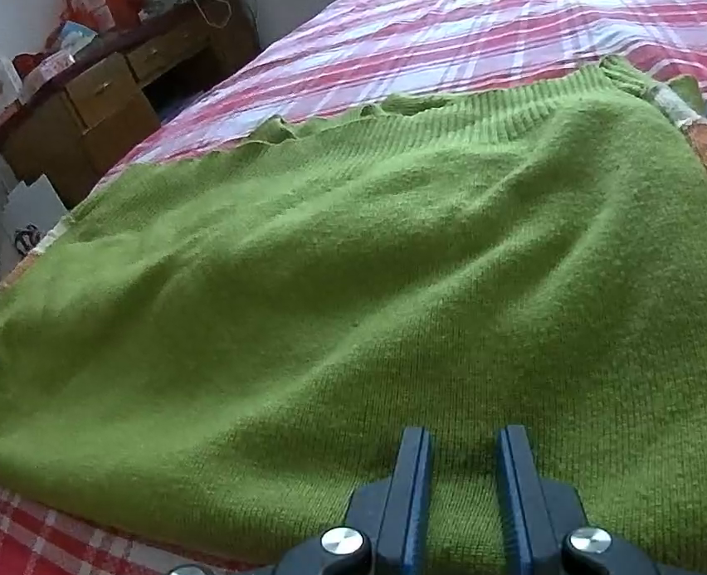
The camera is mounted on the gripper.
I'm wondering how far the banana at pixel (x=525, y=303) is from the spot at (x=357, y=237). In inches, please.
I can't spot any banana.
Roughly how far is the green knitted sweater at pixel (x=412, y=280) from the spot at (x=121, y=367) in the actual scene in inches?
Roughly 4.9 inches in a straight line.
